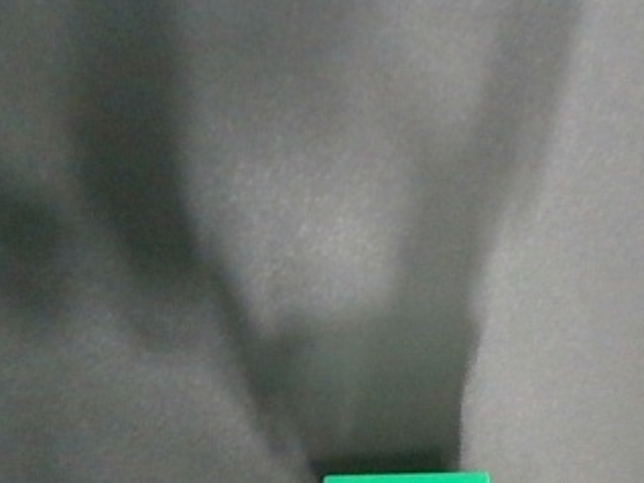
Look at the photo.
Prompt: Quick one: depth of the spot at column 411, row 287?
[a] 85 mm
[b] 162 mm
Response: b

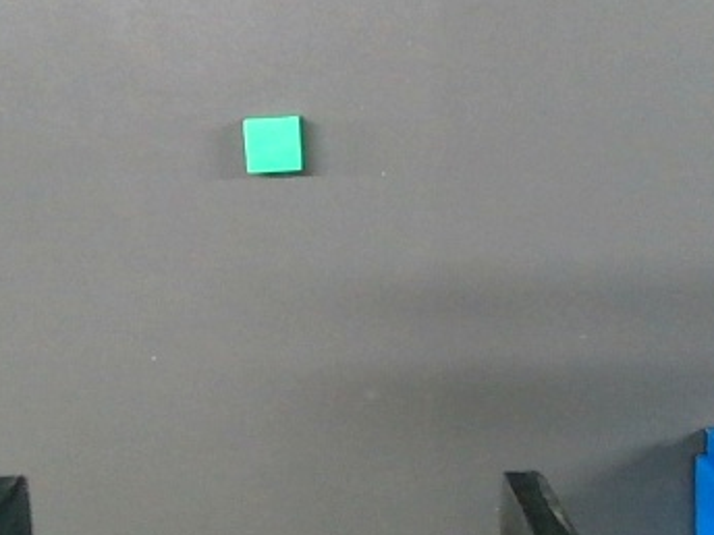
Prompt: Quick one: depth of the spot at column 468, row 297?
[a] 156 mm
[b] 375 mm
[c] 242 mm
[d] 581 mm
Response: d

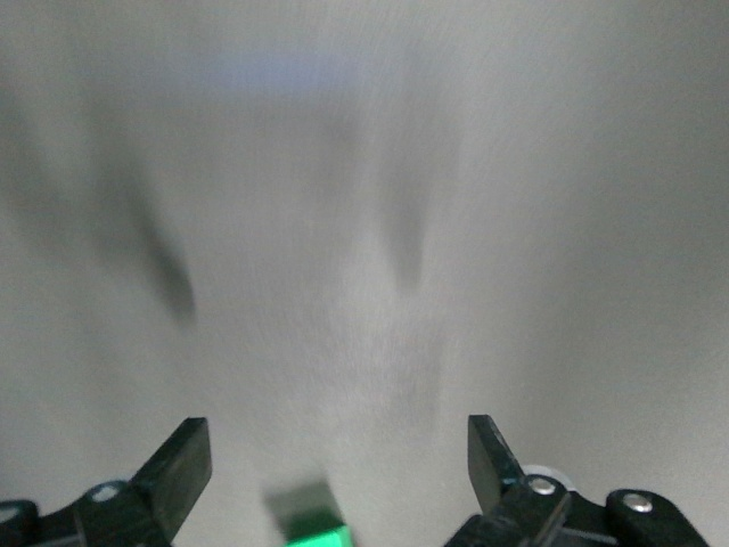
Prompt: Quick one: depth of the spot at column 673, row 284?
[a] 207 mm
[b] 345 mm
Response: a

